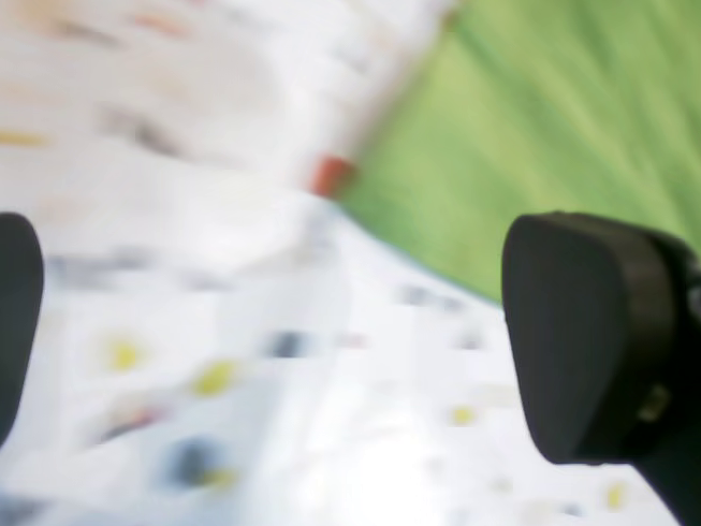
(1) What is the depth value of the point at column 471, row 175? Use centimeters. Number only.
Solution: 18.0
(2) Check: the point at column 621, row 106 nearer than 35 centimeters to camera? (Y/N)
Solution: Y
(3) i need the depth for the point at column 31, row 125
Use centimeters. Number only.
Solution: 12.7
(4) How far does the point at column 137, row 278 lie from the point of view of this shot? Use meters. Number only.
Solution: 0.138
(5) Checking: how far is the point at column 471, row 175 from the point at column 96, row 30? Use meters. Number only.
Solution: 0.110
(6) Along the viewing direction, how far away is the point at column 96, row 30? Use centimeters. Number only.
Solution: 13.2
